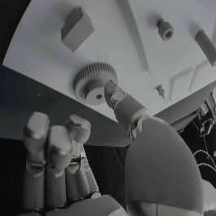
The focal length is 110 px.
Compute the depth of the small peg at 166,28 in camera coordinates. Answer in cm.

8.1cm from the camera.

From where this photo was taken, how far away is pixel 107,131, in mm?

It's 372mm away.

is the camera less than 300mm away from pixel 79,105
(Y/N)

Y.

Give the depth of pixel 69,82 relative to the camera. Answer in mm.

Around 138mm.

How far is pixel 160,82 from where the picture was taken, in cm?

Approximately 20.8cm.

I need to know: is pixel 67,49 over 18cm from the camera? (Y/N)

N.

